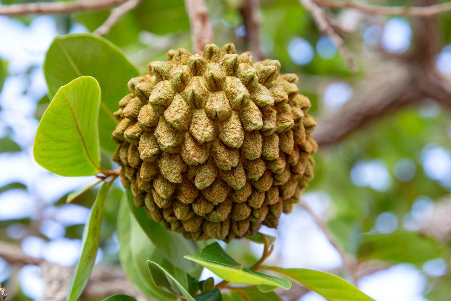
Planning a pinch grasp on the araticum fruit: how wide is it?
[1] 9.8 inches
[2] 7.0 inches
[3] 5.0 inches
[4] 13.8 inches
3
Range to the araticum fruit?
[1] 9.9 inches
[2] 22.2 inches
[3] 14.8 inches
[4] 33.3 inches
3
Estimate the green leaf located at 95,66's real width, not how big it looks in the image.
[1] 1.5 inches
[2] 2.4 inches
2
